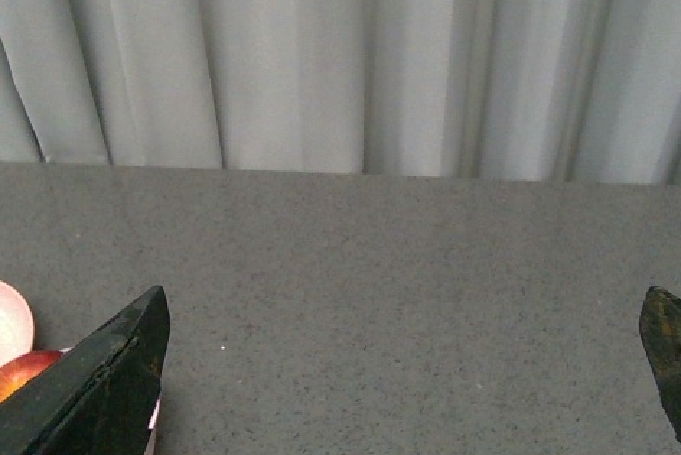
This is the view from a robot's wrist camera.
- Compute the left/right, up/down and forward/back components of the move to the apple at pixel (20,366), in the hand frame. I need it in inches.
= left 7.7, down 7.5, forward 6.0
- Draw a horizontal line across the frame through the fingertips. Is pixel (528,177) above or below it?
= above
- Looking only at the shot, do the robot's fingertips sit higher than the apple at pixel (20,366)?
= yes
